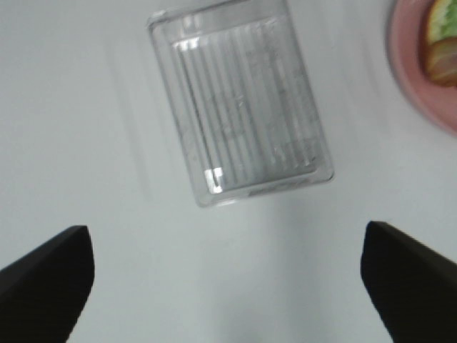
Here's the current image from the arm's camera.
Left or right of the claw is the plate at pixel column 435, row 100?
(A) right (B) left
(A) right

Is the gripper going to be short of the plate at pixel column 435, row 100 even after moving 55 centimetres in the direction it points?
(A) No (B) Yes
(A) No

